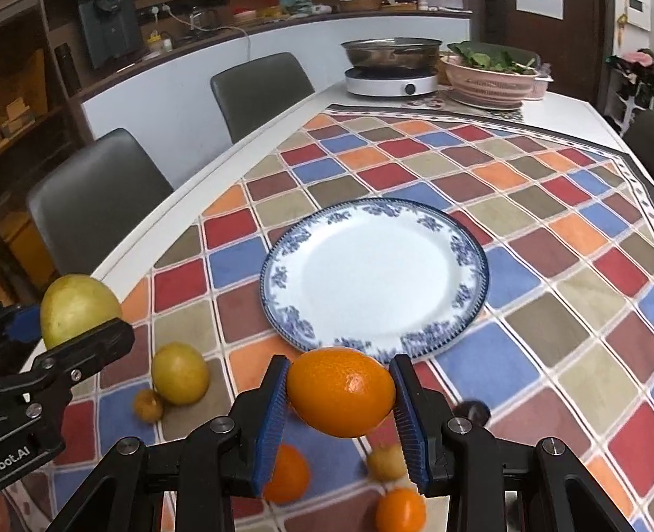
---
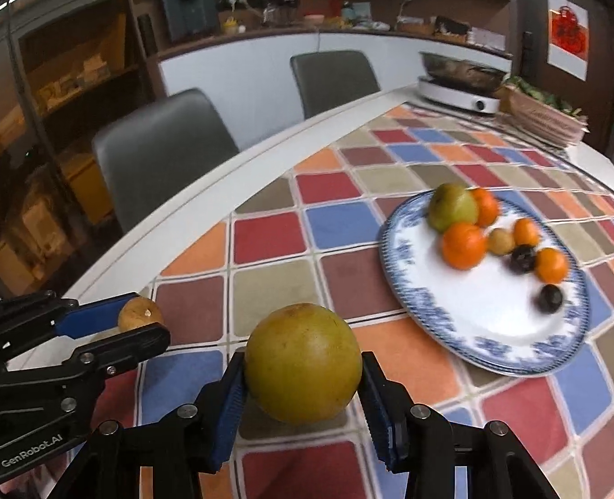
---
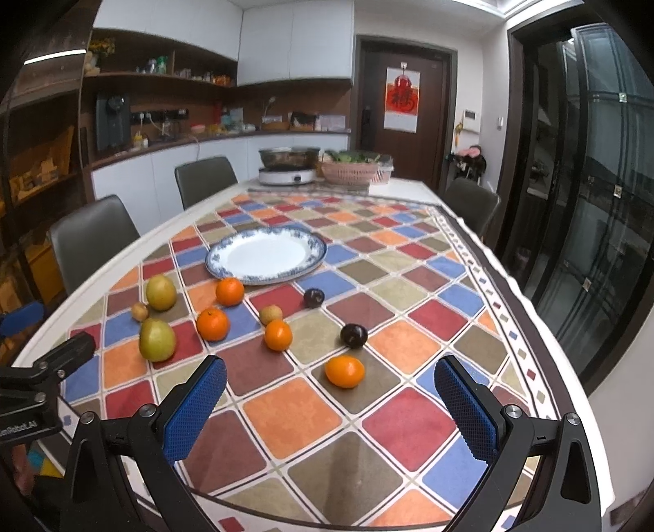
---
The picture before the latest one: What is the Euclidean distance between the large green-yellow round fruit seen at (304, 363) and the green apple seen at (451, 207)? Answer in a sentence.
It's about 200 mm.
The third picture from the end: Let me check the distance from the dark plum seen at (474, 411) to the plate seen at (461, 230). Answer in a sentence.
It comes to 197 mm.
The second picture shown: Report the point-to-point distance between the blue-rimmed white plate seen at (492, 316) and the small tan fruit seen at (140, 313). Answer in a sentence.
It comes to 231 mm.
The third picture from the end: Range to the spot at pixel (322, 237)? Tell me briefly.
Roughly 353 mm.
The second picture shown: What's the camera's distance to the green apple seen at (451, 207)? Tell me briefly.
218 mm or so.
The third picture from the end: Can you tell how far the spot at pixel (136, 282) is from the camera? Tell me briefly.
Close to 360 mm.
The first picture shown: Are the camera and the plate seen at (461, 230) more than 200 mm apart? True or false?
true
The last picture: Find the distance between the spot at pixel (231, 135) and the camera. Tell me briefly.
Roughly 1614 mm from the viewpoint.
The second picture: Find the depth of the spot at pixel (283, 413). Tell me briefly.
87 mm.
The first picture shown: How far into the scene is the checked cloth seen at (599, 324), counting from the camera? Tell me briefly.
221 mm from the camera.
